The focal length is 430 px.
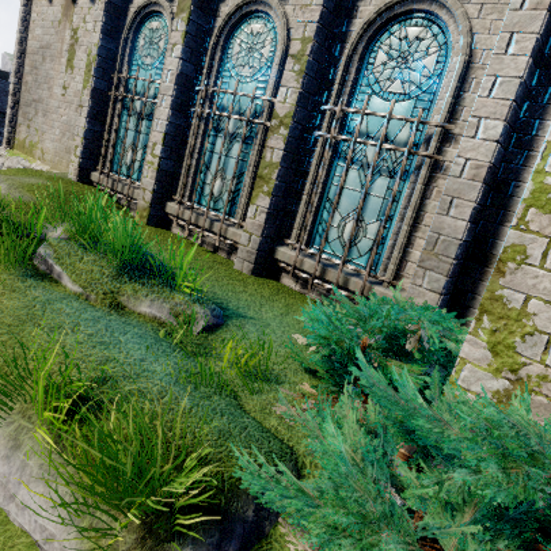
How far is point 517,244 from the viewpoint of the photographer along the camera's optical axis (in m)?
2.91

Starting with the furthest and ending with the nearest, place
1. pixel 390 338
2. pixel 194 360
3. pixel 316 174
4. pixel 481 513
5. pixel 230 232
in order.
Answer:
pixel 230 232, pixel 316 174, pixel 194 360, pixel 390 338, pixel 481 513

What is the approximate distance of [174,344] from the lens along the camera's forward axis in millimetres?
4770

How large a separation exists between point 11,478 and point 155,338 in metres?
1.93

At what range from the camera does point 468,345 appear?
10.2 feet

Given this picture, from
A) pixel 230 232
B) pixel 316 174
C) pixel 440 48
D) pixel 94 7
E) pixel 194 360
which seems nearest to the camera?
pixel 194 360

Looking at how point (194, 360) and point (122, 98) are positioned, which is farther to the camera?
point (122, 98)

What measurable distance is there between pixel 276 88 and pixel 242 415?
5.79 m

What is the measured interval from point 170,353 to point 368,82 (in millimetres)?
5023

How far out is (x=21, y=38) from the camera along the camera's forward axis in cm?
1259

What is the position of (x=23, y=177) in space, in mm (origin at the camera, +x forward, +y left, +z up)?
(9628, 5812, 2277)

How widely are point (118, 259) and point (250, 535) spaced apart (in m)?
3.61

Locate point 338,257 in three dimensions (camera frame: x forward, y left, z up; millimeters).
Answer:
(7064, -998, 308)

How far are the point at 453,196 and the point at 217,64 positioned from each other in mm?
5324

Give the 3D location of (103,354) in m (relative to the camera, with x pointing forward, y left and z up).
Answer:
(3.86, 1.56, -0.71)

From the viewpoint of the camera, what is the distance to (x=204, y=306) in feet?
17.4

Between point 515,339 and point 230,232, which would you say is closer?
point 515,339

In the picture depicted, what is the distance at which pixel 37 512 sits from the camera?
2766 mm

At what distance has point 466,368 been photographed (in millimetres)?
3130

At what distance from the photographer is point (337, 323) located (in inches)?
157

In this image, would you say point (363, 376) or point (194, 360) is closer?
point (363, 376)

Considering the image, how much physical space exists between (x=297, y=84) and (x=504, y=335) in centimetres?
522

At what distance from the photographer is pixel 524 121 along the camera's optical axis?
5447mm
